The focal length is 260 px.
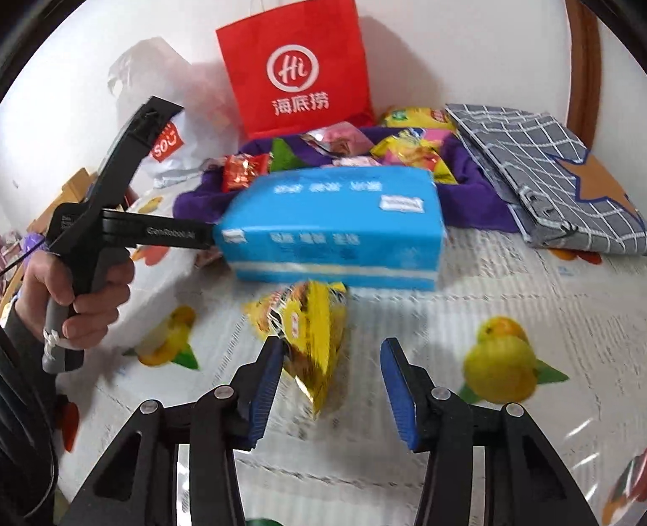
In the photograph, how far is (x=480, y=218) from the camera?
0.659 feet

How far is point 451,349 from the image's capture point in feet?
0.441

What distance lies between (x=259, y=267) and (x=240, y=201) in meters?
0.053

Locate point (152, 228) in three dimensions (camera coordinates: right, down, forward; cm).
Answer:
(-10.8, -2.3, 13.6)

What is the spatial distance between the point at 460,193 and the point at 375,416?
18.8 cm

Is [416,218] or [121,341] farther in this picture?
[121,341]

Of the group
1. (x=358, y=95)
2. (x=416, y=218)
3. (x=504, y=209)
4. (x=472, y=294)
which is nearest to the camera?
(x=416, y=218)

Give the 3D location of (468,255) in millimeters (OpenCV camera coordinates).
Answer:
(117, -8, 186)

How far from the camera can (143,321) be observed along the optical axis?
194 mm

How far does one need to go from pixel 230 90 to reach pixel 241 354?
20.66 inches

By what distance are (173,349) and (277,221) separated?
0.125 metres

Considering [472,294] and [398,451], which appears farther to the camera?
[472,294]

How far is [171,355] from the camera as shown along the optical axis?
0.161m

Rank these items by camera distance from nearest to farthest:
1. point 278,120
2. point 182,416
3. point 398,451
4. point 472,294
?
point 182,416 → point 398,451 → point 472,294 → point 278,120

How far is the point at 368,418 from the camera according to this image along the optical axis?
0.113m

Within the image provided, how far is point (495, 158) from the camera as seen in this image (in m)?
0.213

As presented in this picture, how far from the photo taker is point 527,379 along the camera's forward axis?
4.13 inches

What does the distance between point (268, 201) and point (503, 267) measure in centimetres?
18.8

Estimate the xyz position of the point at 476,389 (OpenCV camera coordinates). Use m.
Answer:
(0.084, 0.068, 0.111)

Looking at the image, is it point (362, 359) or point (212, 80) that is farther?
point (212, 80)

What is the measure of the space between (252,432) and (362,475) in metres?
0.071

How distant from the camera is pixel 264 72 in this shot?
12.86 inches

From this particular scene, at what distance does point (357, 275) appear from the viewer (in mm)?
170
